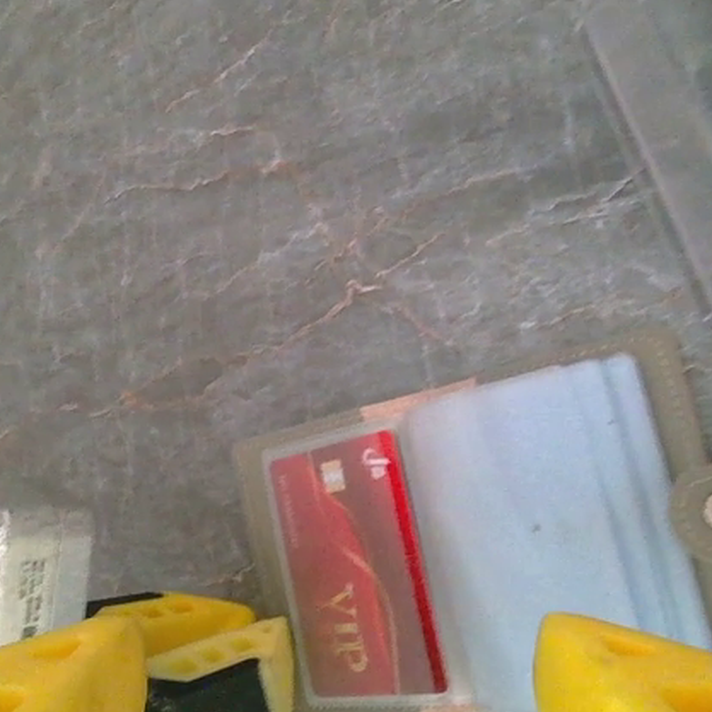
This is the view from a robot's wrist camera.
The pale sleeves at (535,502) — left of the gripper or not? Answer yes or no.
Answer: no
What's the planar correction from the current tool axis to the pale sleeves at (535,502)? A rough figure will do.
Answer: right: 6 centimetres; down: 5 centimetres
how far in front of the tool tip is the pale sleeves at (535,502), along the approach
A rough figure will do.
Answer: 10 centimetres
